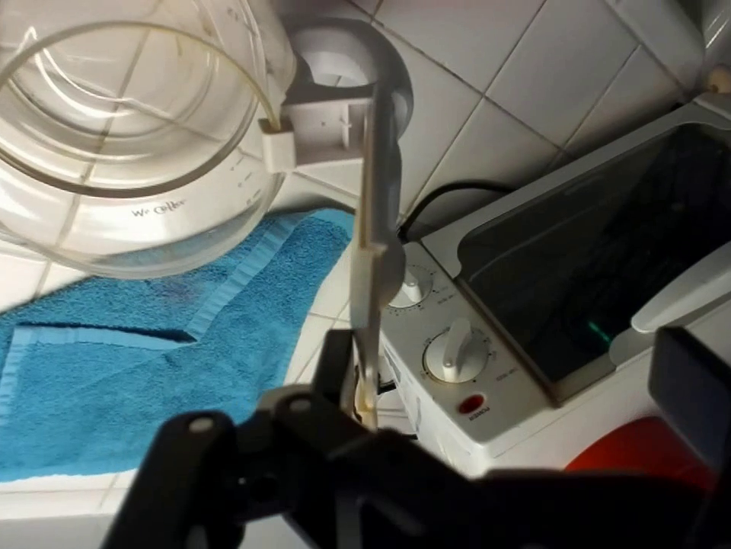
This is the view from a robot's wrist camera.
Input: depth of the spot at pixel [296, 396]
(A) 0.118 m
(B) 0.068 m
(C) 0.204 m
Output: (A)
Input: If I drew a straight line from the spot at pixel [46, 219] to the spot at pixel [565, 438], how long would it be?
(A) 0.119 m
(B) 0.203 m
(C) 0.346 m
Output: (C)
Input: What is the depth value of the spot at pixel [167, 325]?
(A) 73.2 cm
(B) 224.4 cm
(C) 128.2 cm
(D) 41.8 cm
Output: (D)
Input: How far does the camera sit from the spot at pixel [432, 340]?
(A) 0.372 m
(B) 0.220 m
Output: (A)
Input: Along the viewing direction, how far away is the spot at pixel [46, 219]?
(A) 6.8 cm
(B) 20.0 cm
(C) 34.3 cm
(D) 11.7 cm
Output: (C)
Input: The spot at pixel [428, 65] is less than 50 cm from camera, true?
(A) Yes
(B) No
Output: (A)
